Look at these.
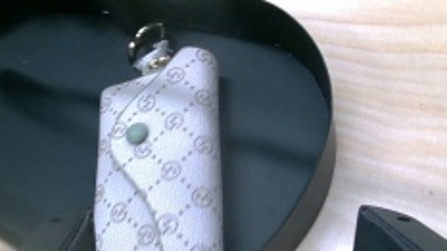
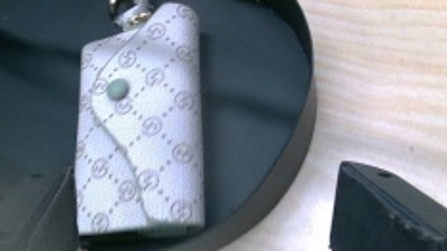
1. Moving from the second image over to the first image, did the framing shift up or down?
Up
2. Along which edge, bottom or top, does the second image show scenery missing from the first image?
Bottom
